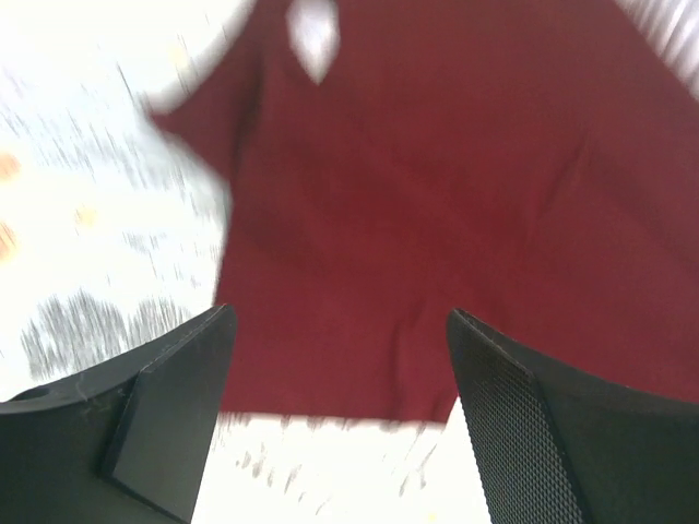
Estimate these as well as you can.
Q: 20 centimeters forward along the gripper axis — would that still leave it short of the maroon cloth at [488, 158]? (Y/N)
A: N
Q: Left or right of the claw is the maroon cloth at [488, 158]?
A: right
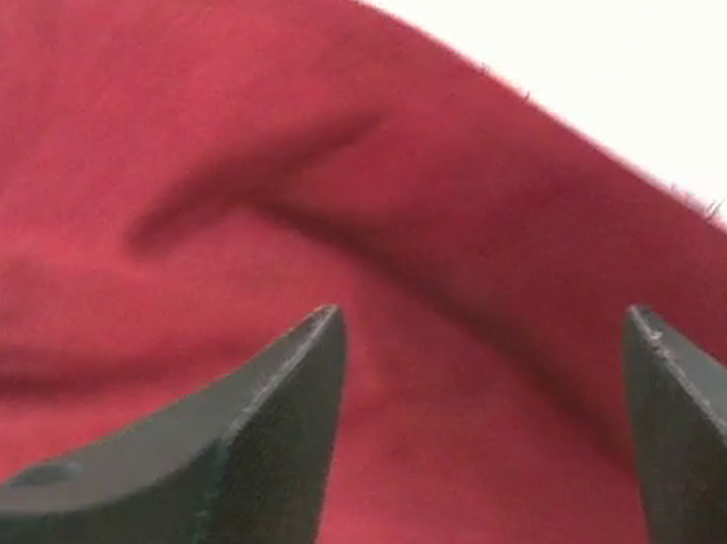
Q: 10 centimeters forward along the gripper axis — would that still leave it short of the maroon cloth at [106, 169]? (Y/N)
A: N
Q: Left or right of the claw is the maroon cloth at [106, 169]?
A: left
